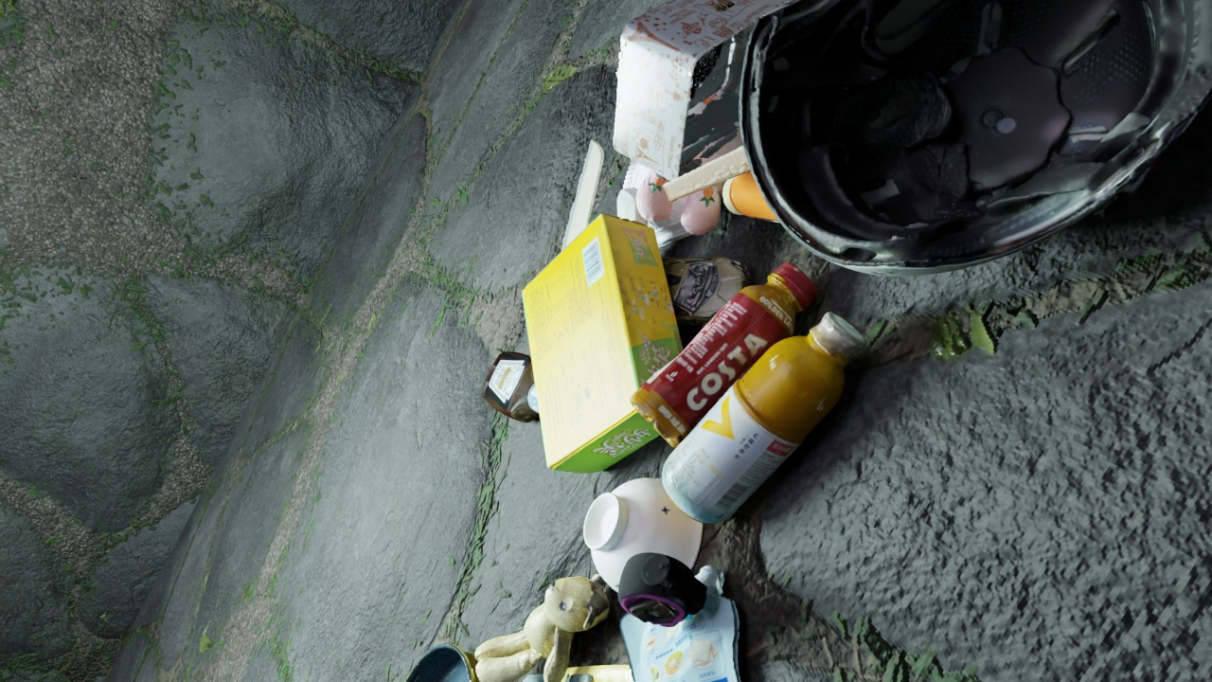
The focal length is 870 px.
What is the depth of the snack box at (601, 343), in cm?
85.6
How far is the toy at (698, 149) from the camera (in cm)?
87.8
